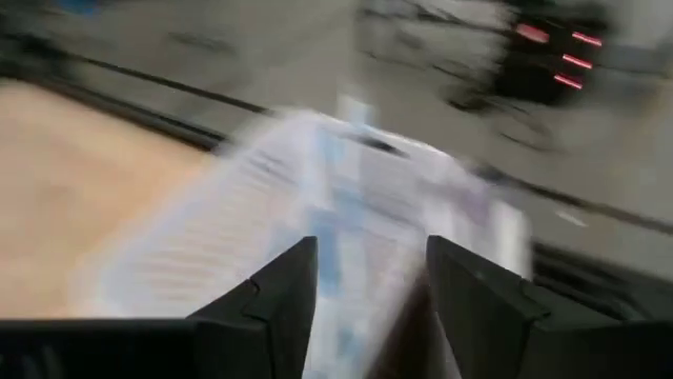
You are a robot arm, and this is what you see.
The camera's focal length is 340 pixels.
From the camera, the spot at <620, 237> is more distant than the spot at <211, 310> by 122 cm.
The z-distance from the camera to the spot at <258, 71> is 239 cm.
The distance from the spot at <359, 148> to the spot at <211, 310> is 21 cm.
